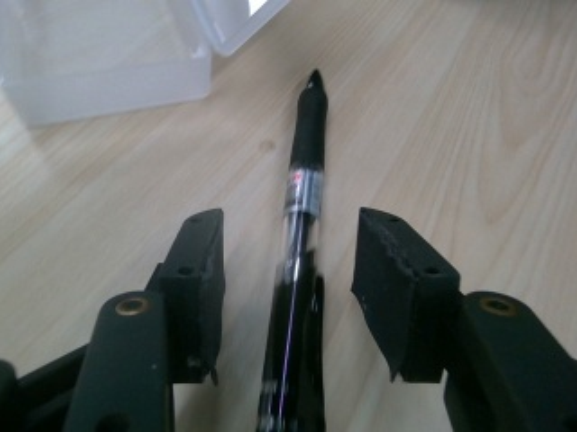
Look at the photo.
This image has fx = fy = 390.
Seen from the camera, the pen at pixel <302, 224> lies at a depth of 12.5 centimeters.
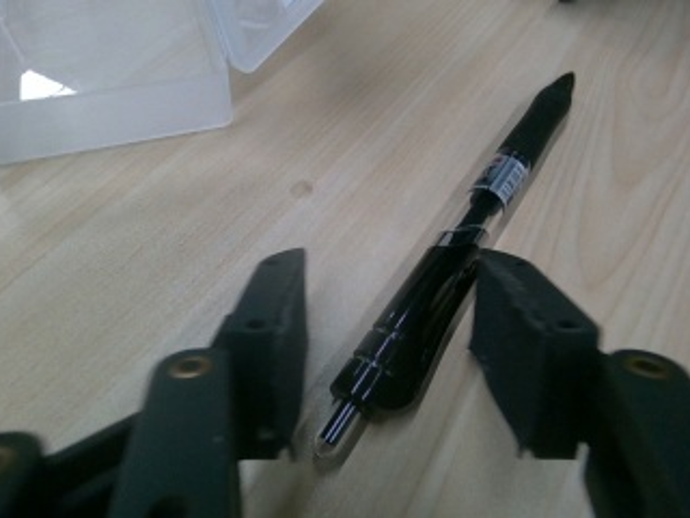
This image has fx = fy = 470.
Seen from the camera, the black pen at pixel <451, 283> lies at a depth of 11.9 centimeters.
